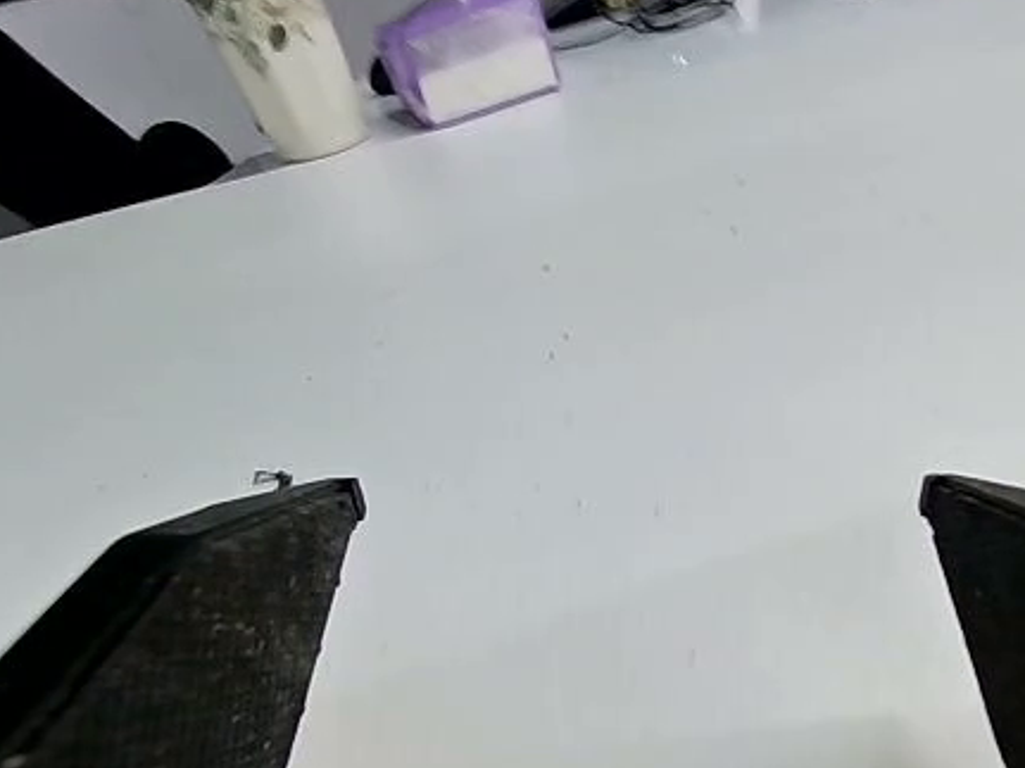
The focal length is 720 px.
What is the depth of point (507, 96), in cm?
45.8
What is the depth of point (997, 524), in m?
0.081
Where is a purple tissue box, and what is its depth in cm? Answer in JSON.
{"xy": [467, 58], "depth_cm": 44.1}
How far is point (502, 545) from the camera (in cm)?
15.0
